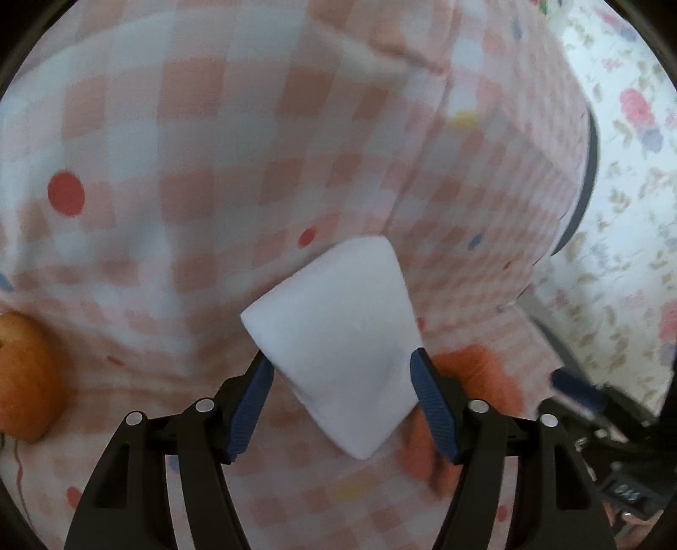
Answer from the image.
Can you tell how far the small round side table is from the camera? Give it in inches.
I can't spot any small round side table.
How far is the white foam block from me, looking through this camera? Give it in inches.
Around 4.0 inches.
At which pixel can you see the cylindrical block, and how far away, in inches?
I don't see the cylindrical block anywhere in the frame.
